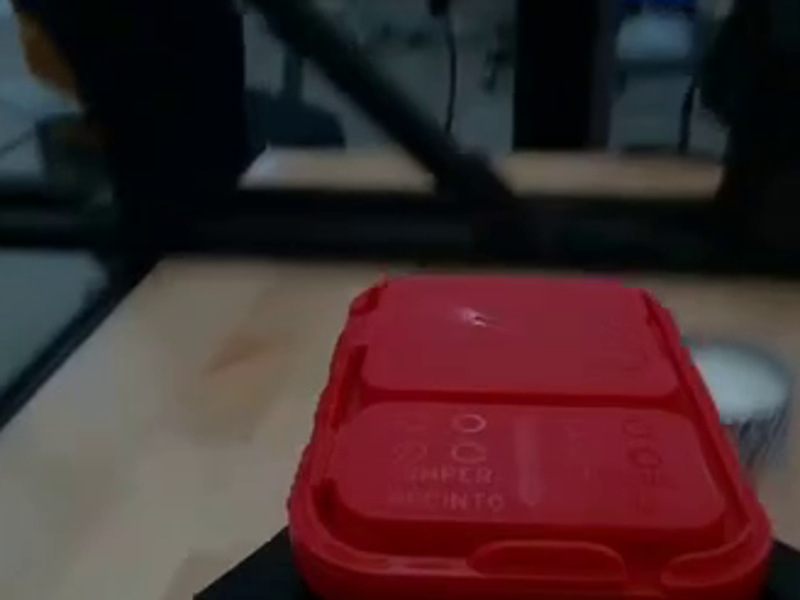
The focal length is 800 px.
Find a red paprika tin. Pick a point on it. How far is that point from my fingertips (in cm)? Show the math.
Where the fingertips would meet: at (512, 534), depth ≈ 10.9 cm
Red paprika tin: at (532, 525), depth ≈ 7.1 cm
Ahead = object depth - fingertip depth = 7.1 - 10.9 = -3.8 cm
Right of the fingertips ≈ -0.2 cm
Down from the fingertips ≈ -0.7 cm
Straight-line distance = √(ahead² + right² + down²) = √((-3.8)² + (-0.2)² + (-0.7)²) = 3.9 cm
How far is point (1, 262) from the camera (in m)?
0.505
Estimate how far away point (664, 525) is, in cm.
7.1
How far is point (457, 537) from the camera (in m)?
0.071
